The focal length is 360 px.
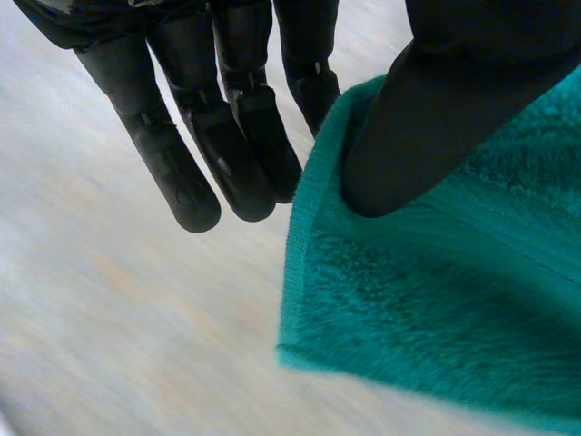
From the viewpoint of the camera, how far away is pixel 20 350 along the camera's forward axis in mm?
505

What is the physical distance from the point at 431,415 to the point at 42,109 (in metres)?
0.782

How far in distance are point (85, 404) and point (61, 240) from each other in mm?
244

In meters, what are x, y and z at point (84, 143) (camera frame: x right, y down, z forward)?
(-0.350, -0.132, 0.600)

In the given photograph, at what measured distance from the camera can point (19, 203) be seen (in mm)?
572

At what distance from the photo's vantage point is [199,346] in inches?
19.38

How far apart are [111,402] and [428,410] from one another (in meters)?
0.421

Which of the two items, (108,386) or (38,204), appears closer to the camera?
(108,386)

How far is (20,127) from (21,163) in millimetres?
71

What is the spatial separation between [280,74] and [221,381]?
19.58 inches

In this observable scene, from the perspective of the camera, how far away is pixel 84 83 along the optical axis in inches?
25.05

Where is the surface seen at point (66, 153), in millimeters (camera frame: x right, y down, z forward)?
(-378, -113, 595)

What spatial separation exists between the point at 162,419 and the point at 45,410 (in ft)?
0.537

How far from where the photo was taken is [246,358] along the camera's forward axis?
48.4 centimetres

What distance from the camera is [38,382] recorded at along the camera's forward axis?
1.610 ft

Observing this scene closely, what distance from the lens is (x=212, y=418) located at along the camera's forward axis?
0.465 meters

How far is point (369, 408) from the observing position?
0.458m

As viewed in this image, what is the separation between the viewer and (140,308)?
1.682 ft

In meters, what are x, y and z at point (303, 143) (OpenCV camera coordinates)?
(0.020, -0.125, 0.578)

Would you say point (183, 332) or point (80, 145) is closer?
point (183, 332)

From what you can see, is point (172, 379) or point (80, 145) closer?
point (172, 379)
